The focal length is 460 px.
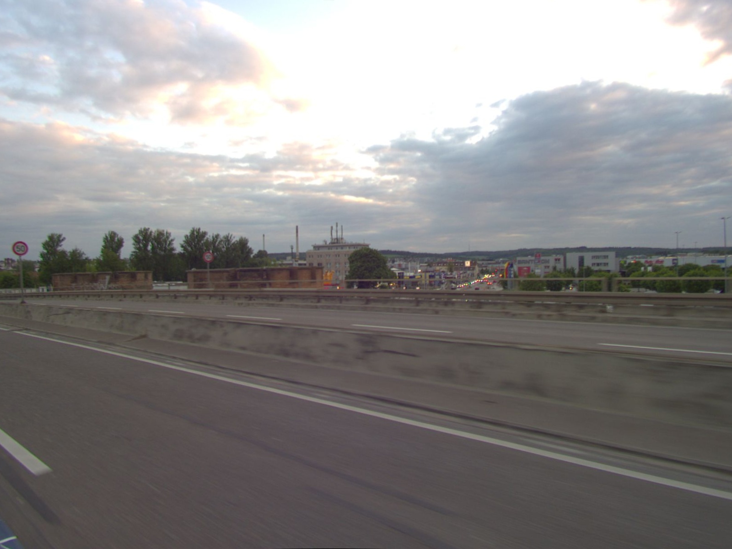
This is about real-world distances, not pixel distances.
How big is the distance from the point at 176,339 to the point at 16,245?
13514 millimetres

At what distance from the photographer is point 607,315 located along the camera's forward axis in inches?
504

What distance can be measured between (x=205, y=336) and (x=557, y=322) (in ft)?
30.8

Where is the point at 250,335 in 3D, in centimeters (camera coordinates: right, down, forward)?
(-212, 109, 823)

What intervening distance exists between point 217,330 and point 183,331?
126 centimetres

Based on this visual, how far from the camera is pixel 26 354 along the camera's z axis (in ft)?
30.4

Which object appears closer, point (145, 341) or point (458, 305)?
point (145, 341)

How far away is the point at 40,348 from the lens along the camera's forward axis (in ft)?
33.3

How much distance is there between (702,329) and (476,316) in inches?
224

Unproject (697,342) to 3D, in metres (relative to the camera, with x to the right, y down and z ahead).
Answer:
(6.17, 1.24, 9.02)

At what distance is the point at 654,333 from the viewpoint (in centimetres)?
1044

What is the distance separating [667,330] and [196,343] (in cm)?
1069

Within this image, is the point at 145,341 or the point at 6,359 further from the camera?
the point at 145,341

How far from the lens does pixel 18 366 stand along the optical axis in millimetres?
8024

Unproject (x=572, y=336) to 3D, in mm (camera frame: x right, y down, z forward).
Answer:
(4329, 1269, 10006)

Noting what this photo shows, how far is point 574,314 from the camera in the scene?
1332 centimetres

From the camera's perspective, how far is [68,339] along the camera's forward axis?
11.9 metres

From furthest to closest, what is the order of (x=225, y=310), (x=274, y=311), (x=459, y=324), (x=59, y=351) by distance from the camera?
(x=225, y=310), (x=274, y=311), (x=459, y=324), (x=59, y=351)

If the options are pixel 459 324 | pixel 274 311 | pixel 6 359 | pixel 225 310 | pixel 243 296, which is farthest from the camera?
pixel 243 296

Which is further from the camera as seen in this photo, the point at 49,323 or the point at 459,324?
the point at 49,323

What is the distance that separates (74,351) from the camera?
31.4 ft

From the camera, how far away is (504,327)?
11.9 metres

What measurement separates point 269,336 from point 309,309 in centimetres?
1164
